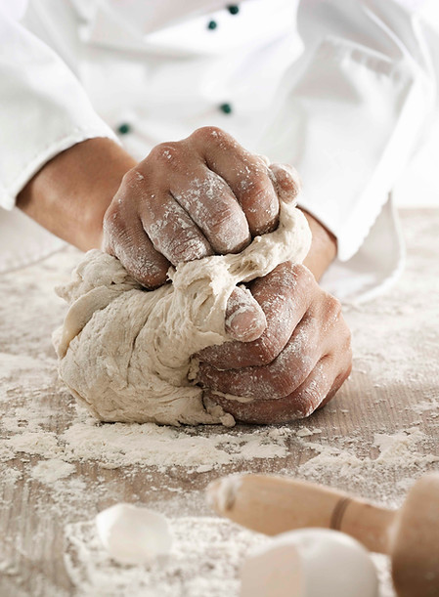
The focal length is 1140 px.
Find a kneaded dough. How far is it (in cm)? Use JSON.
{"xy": [157, 328], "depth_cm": 54.5}
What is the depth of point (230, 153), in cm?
54.7
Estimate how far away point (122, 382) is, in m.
0.55
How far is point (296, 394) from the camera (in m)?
0.55
